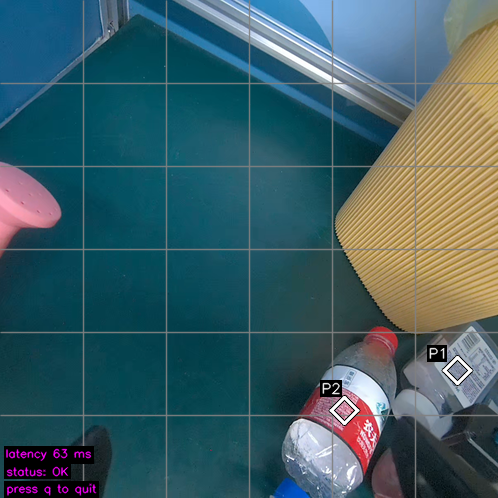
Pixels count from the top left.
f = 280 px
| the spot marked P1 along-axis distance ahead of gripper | 16.5 cm |
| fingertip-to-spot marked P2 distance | 15.6 cm |
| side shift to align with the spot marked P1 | 23.4 cm to the right |
